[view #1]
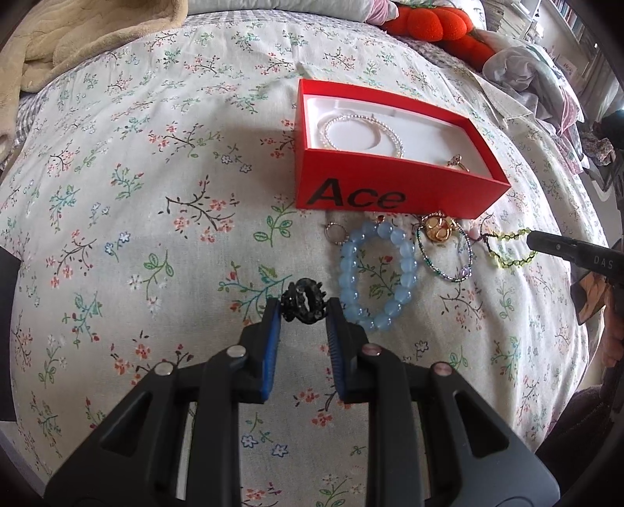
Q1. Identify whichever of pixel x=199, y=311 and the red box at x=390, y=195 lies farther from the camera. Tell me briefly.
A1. My answer is the red box at x=390, y=195.

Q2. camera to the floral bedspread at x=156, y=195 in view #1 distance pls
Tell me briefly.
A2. Estimated at 156 millimeters.

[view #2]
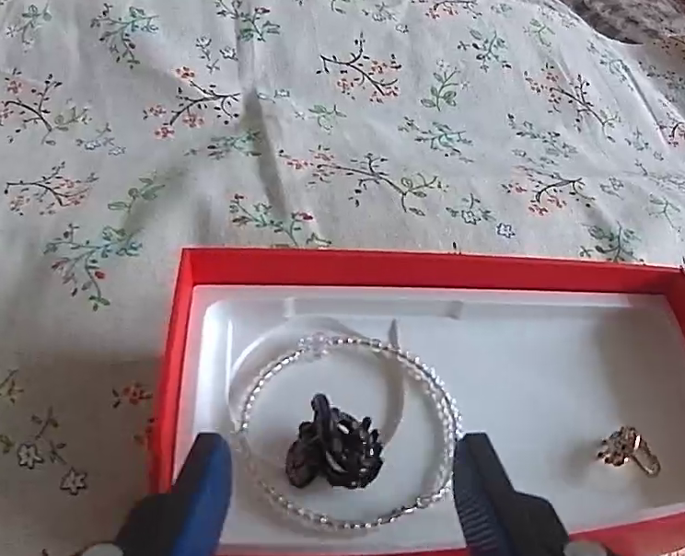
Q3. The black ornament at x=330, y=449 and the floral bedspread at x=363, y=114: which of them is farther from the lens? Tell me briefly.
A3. The farther one is the floral bedspread.

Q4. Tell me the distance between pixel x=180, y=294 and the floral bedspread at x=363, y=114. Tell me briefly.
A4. It's about 222 millimeters.

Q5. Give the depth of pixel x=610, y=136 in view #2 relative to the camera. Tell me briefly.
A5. 382 millimeters, roughly.

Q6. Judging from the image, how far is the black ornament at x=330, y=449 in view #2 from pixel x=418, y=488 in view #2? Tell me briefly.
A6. Approximately 28 millimeters.

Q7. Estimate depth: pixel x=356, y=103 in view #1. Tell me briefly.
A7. Depth: 176 millimeters.

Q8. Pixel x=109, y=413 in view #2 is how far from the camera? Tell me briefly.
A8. 183 millimeters, roughly.

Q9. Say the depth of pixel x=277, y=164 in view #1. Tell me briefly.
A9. It's about 190 millimeters away.

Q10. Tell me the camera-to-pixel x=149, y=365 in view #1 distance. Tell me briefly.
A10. That's 112 millimeters.

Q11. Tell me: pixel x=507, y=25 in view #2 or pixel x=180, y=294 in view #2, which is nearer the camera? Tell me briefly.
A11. pixel x=180, y=294 in view #2

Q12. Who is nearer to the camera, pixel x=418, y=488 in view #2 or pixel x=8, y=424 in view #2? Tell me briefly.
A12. Going with pixel x=418, y=488 in view #2.

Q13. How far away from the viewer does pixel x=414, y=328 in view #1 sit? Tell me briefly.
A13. The camera is 143 millimeters from pixel x=414, y=328 in view #1.

